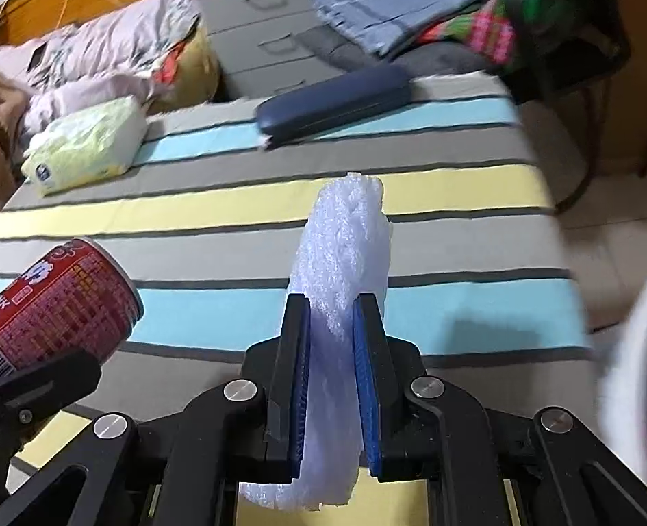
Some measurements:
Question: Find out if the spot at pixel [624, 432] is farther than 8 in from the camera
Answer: nope

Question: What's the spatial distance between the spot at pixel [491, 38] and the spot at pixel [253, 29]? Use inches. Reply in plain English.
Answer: From the spot at pixel [491, 38] to the spot at pixel [253, 29] it is 29.4 in.

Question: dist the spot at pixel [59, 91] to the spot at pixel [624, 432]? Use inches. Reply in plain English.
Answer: The direct distance between the spot at pixel [59, 91] and the spot at pixel [624, 432] works out to 38.8 in.

